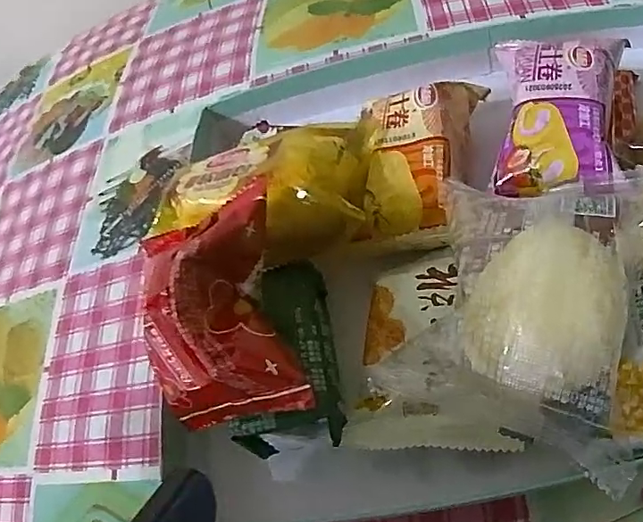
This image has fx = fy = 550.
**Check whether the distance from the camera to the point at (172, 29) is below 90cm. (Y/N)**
Y.

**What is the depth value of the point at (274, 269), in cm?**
Somewhere near 23.2cm.

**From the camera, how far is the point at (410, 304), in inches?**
About 8.1in.

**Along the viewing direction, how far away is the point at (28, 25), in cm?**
Approximately 53.8cm.

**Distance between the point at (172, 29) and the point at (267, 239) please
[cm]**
About 33.7cm.

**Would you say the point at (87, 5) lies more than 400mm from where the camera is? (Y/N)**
Y.

